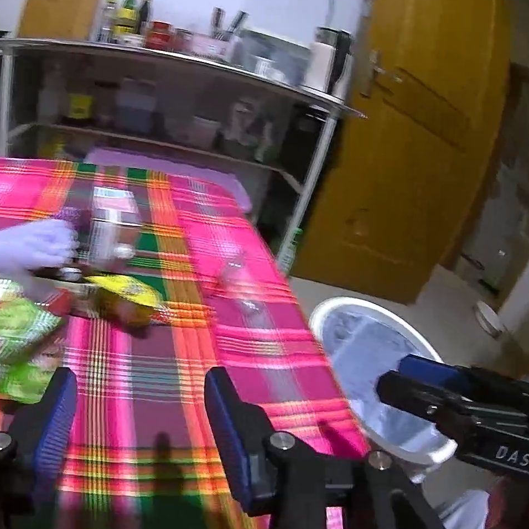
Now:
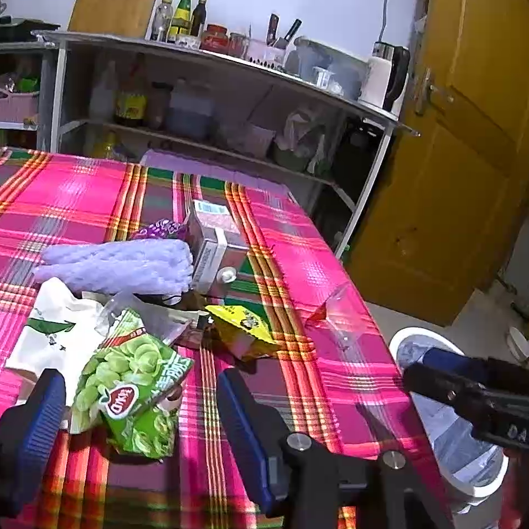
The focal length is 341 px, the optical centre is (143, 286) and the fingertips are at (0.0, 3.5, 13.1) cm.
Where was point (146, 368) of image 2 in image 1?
[16, 325]
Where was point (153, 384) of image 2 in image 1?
[20, 336]
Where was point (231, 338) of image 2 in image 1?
[117, 306]
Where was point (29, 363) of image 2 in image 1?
out of view
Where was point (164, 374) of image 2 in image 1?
[32, 329]
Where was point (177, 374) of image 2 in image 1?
[45, 329]
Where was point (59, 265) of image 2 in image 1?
out of view
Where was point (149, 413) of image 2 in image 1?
[24, 366]
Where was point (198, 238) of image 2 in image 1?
[90, 218]
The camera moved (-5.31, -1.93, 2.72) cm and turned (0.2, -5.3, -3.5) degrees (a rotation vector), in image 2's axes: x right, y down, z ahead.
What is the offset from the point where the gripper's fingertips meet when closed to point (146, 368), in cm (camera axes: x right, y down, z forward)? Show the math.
Same point in image 1: (16, 325)
Lens distortion: too large to triangulate
Estimated depth ~ 14.6 cm
Right of the camera = (x - centre x) * depth / focal length = (146 - 143) * 14.6 / 341 = 0.1 cm
Down from the camera = (y - centre y) * depth / focal length = (368 - 286) * 14.6 / 341 = 3.5 cm
From the fingertips = (right, down, depth) - fingertips = (0.1, 3.5, 14.6) - (0.0, 3.5, 13.1) = (0.1, 0.0, 1.5) cm
Between the fingers? maybe
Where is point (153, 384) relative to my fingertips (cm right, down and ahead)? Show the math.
Same point in image 1: (20, 336)
Lens distortion: too large to triangulate
Estimated depth ~ 14.1 cm
Right of the camera = (x - centre x) * depth / focal length = (153 - 143) * 14.1 / 341 = 0.4 cm
Down from the camera = (y - centre y) * depth / focal length = (384 - 286) * 14.1 / 341 = 4.1 cm
From the fingertips = (right, down, depth) - fingertips = (0.4, 4.1, 14.1) - (0.0, 3.5, 13.1) = (0.4, 0.6, 1.0) cm
Between the fingers? maybe
